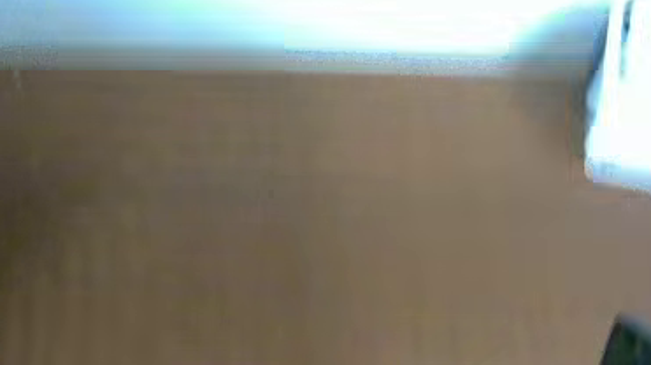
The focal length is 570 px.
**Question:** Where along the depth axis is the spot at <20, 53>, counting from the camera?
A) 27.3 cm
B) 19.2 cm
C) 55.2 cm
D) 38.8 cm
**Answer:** C

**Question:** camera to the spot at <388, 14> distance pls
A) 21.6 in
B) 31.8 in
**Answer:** A

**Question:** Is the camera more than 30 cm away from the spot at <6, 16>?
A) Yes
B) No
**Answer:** A

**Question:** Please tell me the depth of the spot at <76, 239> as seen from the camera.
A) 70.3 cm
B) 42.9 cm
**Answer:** B

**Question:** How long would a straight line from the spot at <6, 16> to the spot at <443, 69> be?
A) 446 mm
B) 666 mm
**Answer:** A

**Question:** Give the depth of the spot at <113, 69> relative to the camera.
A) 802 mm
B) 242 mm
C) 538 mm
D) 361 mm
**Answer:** C

